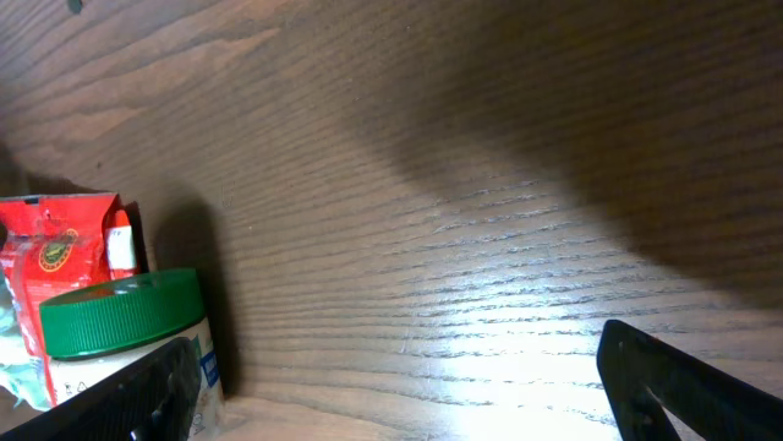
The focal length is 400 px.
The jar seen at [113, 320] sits 13.7 cm from the gripper's fingertips.
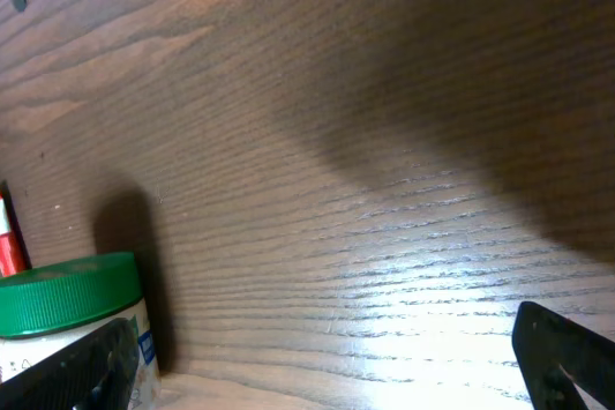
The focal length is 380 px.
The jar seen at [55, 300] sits 13.7 cm from the gripper's fingertips.
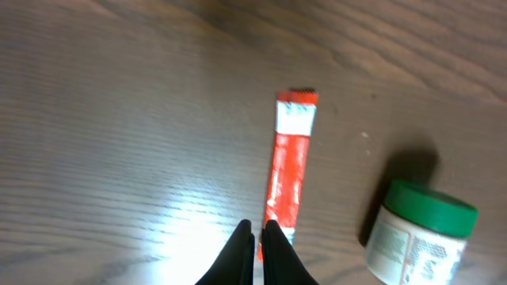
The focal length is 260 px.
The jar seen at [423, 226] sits 17.6 cm from the gripper's fingertips.
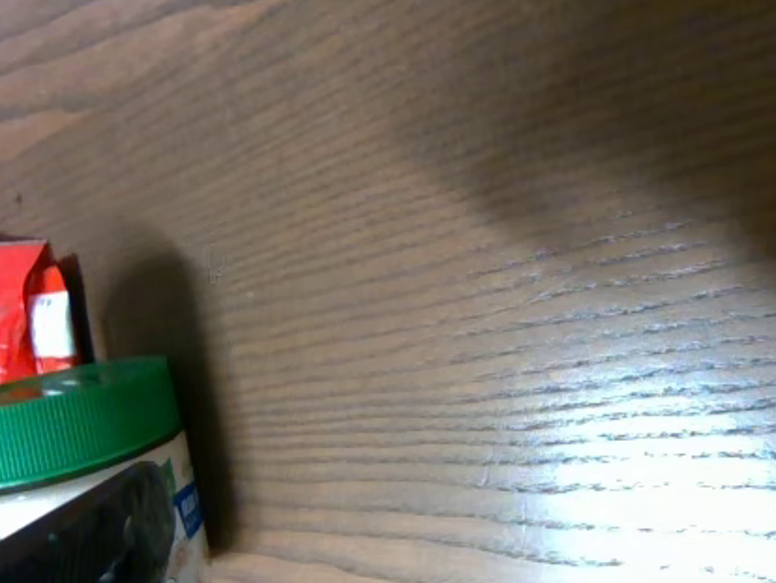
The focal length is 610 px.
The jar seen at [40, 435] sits 13.7 cm from the gripper's fingertips.
